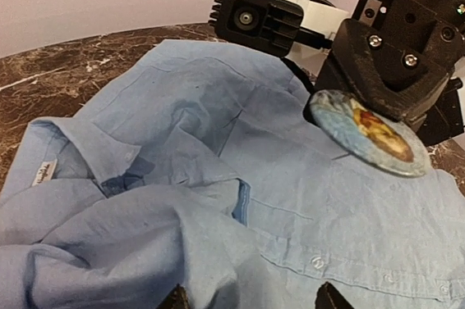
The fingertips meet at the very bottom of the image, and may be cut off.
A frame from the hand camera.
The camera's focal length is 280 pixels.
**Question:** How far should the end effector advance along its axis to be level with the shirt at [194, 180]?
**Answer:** 12.6 cm.

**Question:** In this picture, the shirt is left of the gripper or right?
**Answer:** Left.

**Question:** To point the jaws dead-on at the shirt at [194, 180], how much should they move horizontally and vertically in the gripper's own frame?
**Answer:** Left: 4.4 cm; down: 2.4 cm.

